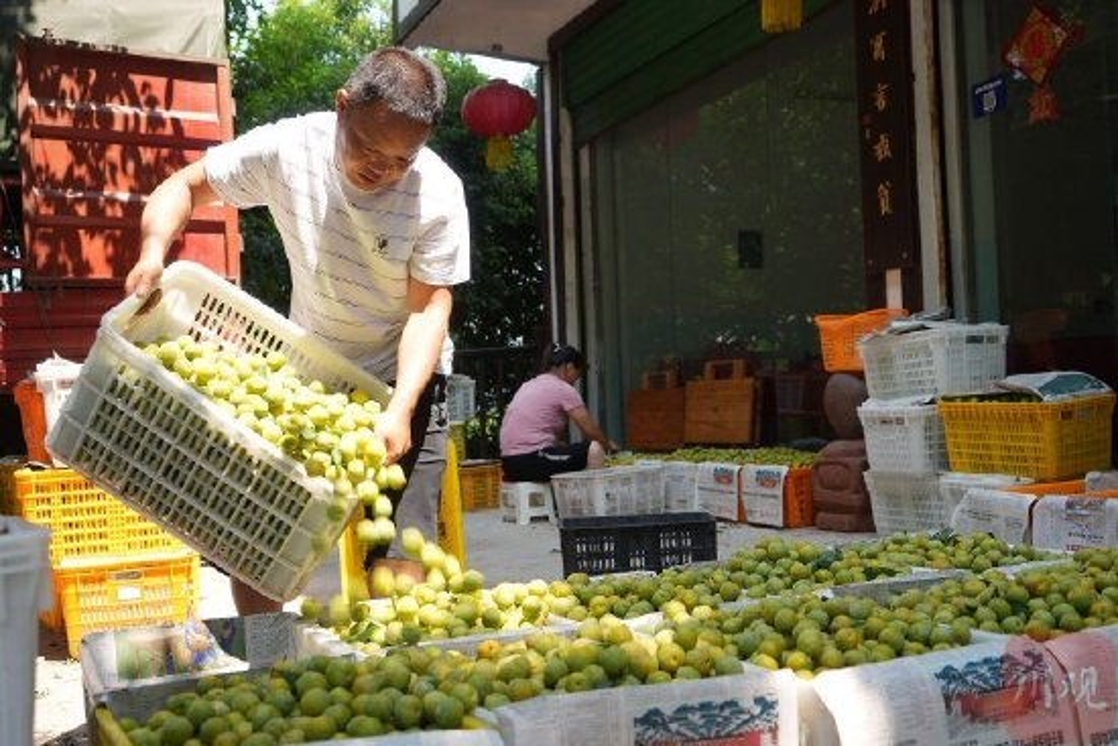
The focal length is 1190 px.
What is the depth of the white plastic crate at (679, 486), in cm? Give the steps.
Edge pixels: (682, 461), (682, 511)
Actual size ≈ 38.4 cm
Size in pixels = 511 - 461 = 50 px
Distance = focal length × actual size / size in pixels = 1190 × 38.4 / 50 = 913.9 cm
